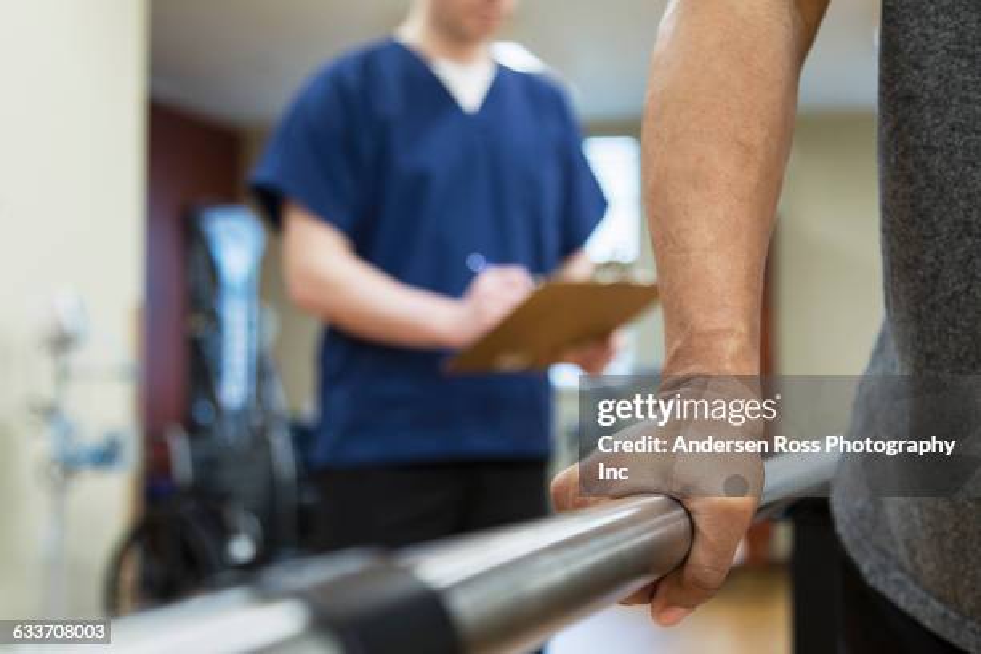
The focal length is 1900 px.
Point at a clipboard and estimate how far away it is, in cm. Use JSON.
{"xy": [553, 326], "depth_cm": 268.4}
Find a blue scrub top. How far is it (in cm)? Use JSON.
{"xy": [428, 239], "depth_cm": 270.4}
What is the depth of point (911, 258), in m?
1.711
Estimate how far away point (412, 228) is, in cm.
269.9
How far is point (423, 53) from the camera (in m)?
2.785
